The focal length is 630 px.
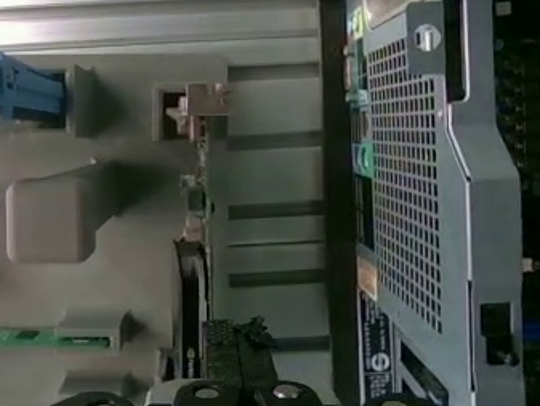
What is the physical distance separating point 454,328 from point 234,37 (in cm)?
20.7

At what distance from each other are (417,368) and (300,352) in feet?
0.216

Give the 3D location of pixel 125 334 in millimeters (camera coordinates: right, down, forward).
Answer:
(-83, 75, 364)

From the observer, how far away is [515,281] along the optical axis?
0.684ft

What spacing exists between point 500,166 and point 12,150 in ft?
0.850

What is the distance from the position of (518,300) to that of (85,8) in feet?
0.882

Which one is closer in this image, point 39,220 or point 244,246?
point 39,220

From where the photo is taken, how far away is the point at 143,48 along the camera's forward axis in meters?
0.352

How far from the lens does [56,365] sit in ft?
1.187

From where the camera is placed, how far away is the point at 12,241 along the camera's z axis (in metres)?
0.216

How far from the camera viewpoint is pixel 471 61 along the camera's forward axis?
0.214 metres

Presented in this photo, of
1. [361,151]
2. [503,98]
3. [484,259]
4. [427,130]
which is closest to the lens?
[484,259]

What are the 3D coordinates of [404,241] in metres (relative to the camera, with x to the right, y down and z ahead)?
(0.056, 0.016, 0.274)

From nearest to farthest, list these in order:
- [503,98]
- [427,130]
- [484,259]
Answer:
1. [484,259]
2. [427,130]
3. [503,98]

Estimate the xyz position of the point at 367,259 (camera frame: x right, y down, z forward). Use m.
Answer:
(0.050, 0.028, 0.336)

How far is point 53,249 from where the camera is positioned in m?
0.216

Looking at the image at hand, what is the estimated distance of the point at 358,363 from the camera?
0.368 metres

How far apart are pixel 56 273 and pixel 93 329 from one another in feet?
0.138

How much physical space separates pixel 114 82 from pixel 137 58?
0.74 inches

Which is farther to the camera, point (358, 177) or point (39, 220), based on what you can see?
point (358, 177)

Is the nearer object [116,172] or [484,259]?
[484,259]

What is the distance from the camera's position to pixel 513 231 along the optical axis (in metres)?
0.206

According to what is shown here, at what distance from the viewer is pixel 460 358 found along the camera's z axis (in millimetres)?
219
